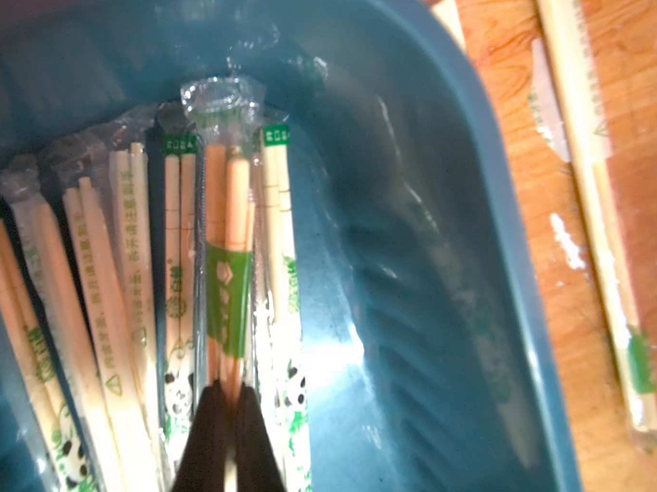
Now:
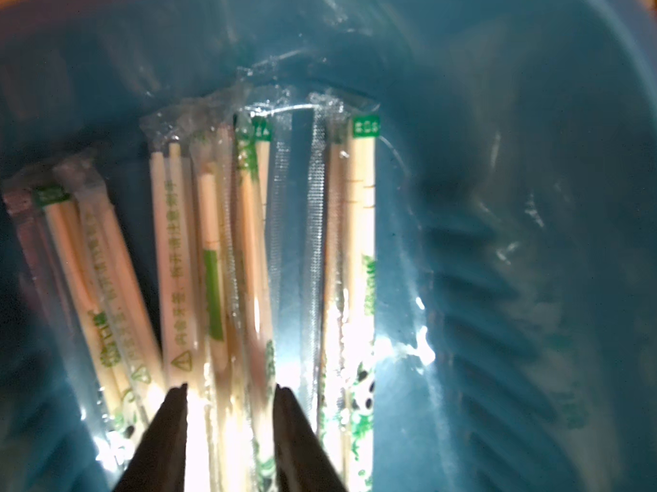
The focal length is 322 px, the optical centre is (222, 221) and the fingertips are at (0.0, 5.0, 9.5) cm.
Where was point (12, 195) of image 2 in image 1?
out of view
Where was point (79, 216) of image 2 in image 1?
[14, 228]
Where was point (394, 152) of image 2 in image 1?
[308, 157]
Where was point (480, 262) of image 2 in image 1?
[391, 257]
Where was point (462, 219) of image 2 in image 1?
[372, 218]
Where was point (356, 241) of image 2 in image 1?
[276, 244]
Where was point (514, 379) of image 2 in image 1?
[431, 365]
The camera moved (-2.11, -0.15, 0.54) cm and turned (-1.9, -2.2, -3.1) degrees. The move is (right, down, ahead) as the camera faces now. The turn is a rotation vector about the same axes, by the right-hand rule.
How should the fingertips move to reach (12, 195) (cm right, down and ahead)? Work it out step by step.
In image 1: out of view, so can't triangulate
Depth ≈ 9.8 cm
Right of the camera = (x − centre x) × depth ÷ focal length = (12 − 222) × 9.8 ÷ 322 = -6.4 cm
Down from the camera = (y − centre y) × depth ÷ focal length = (195 − 221) × 9.8 ÷ 322 = -0.8 cm
From the fingertips = (right, down, depth) − fingertips = (-6.4, -0.8, 9.8) − (0.0, 5.0, 9.5) = (-6.4, -5.8, 0.3) cm
Between the fingers? no
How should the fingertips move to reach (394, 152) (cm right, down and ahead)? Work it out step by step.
In image 1: (308, 157)
Lens distortion: small
With the camera's turn undone = (308, 157) rotated by (1.9, 2.2, 3.1) degrees = (326, 150)
Parallax in x = 326 − 394 = -68 px
Pixels from centre = 326 − 222 = 104 px
Depth = (focal length × move right − pixels from centre × move ahead) ÷ parallax = (322 × (-2.11) − 104 × 0.54) ÷ (-68) = (-679.42 − 56.16) ÷ (-68) = -735.58 ÷ (-68) = 10.8 cm
Right of the camera = (x − centre x) × depth ÷ focal length = (394 − 222) × 10.8 ÷ 322 = 5.8 cm
Down from the camera = (y − centre y) × depth ÷ focal length = (152 − 221) × 10.8 ÷ 322 = -2.3 cm
From the fingertips = (right, down, depth) − fingertips = (5.8, -2.3, 10.8) − (0.0, 5.0, 9.5) = (5.8, -7.3, 1.3) cm
Between the fingers? no
